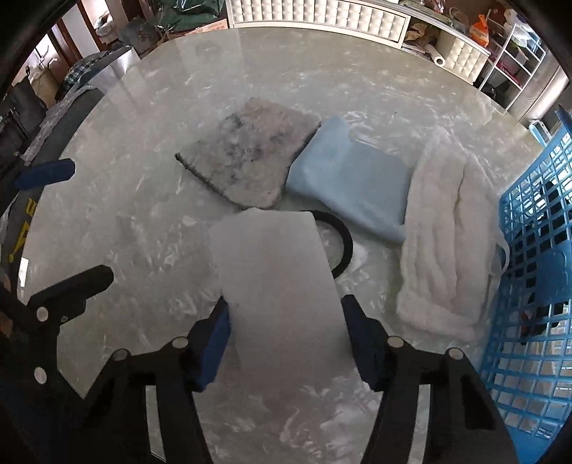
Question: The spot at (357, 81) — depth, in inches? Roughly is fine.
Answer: approximately 6 inches

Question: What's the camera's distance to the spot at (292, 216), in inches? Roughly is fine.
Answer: approximately 4 inches

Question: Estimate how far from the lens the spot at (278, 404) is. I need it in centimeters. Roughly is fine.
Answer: approximately 9 centimeters

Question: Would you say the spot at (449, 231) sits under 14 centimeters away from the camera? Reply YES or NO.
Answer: YES

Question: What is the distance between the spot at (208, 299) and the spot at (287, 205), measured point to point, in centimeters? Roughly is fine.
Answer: approximately 7 centimeters

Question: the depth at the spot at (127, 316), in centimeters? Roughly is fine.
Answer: approximately 10 centimeters

